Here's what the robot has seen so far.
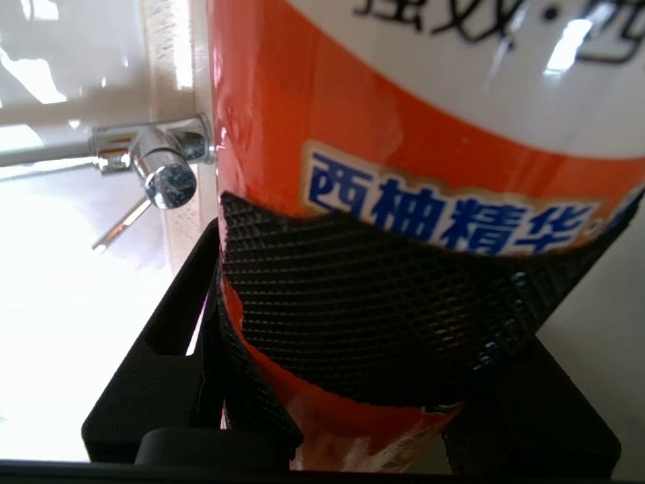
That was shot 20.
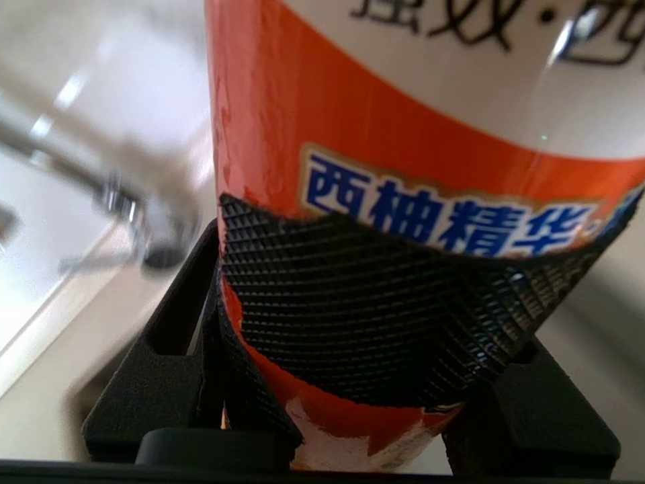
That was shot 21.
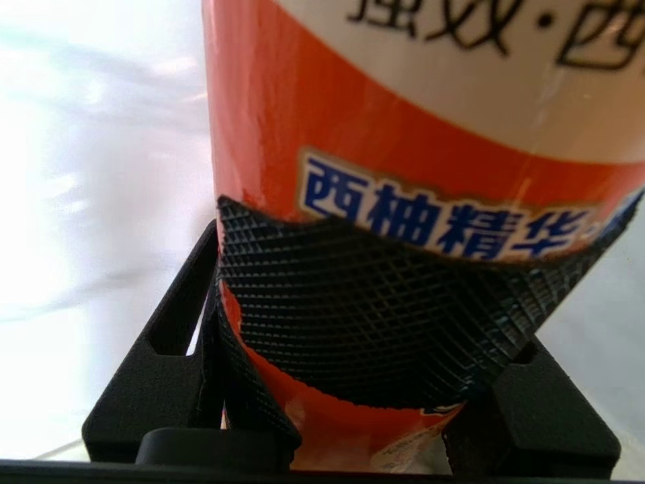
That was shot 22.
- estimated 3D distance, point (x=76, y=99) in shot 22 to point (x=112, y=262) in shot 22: 17.1 centimetres
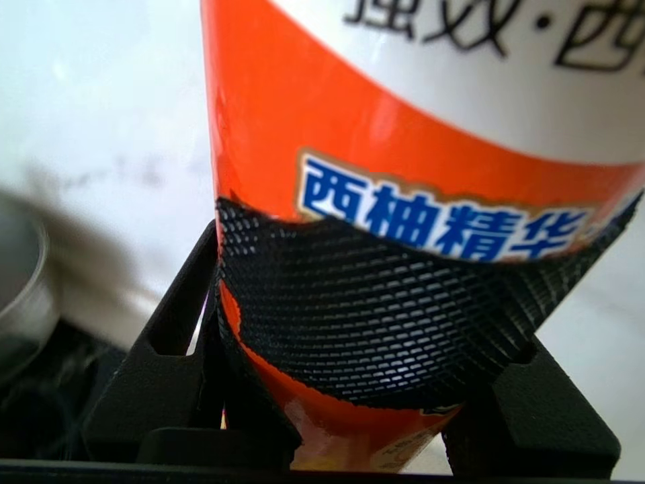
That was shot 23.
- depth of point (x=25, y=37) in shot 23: 38.0 centimetres
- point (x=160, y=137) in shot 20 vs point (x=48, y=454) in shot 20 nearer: Point (x=160, y=137) in shot 20
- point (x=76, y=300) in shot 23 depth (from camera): 58.0 centimetres
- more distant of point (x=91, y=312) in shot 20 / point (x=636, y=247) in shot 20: Point (x=91, y=312) in shot 20
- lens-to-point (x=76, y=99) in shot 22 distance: 36.4 centimetres
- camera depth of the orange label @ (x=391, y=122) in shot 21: 4.9 centimetres
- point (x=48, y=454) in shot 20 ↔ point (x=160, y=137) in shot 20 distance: 61.3 centimetres
